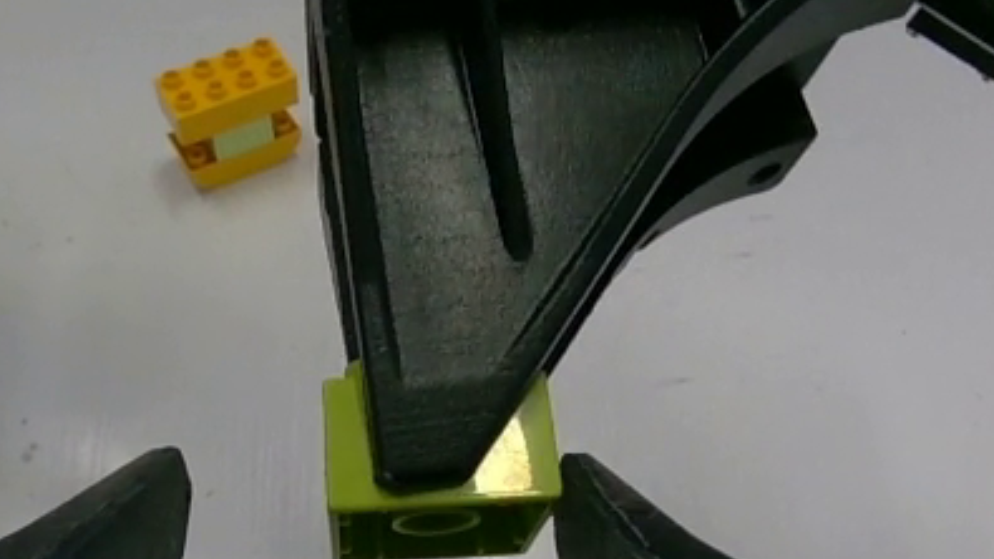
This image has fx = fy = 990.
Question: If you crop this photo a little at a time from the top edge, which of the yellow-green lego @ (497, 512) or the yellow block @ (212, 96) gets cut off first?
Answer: the yellow block

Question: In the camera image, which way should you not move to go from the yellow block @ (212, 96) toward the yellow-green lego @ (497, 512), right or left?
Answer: left

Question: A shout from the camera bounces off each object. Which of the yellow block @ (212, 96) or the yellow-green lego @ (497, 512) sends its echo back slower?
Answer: the yellow block

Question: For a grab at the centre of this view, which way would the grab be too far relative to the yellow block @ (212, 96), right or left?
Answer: right

